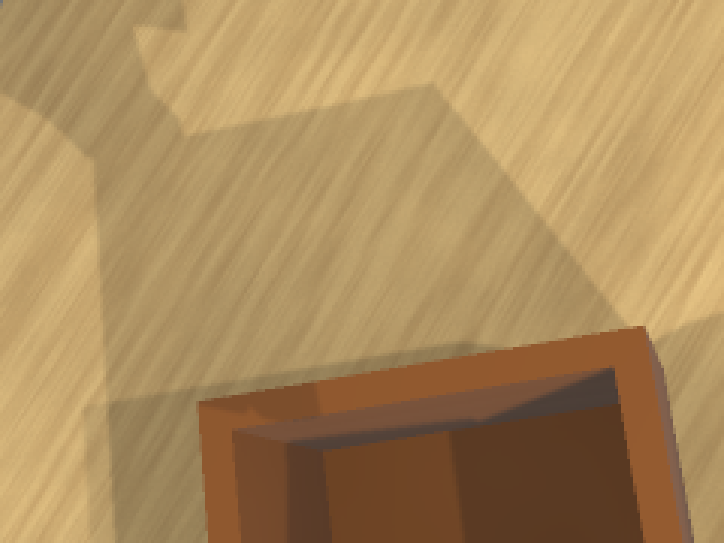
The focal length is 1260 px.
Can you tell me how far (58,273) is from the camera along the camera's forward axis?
30.7 centimetres

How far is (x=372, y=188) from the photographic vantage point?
0.288 meters

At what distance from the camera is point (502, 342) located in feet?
0.893

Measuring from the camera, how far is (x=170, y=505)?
0.286 meters

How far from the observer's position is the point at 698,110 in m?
0.270

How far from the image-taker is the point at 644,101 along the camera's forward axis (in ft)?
0.900

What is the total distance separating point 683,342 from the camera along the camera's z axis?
261mm

